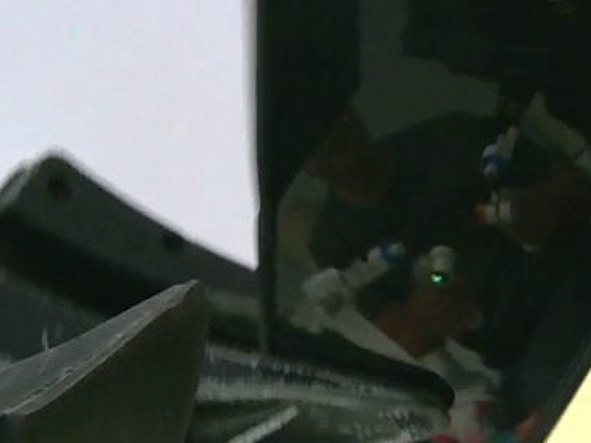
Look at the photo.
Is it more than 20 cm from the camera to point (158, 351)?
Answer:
No
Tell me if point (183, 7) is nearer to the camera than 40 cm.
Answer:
No
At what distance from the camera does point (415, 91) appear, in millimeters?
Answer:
Somewhere near 114 mm.
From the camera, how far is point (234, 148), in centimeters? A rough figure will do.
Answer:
Roughly 71 cm.
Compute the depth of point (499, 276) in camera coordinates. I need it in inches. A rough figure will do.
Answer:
Roughly 6 in.
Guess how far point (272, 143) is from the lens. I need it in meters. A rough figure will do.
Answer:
Somewhere near 0.13 m.
